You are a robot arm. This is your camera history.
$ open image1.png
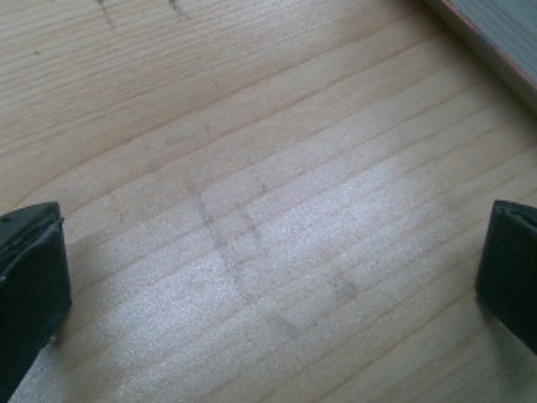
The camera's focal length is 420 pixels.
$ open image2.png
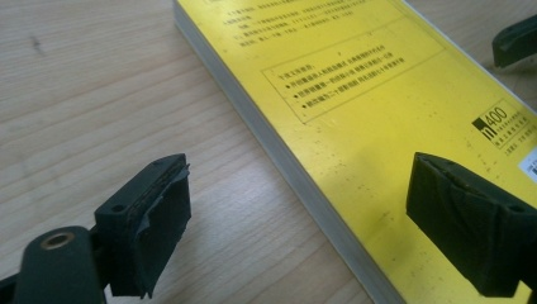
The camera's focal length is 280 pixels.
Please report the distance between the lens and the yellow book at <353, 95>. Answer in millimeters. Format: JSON {"answer_mm": 138}
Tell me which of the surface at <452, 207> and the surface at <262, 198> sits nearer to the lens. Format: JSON {"answer": "surface at <452, 207>"}
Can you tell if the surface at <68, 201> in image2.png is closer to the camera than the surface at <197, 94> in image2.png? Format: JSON {"answer": true}
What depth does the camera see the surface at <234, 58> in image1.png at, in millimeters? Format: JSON {"answer_mm": 124}
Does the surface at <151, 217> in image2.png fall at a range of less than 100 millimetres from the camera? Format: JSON {"answer": true}
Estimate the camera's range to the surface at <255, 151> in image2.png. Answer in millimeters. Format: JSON {"answer_mm": 138}
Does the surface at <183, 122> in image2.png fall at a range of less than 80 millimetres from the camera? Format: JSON {"answer": false}
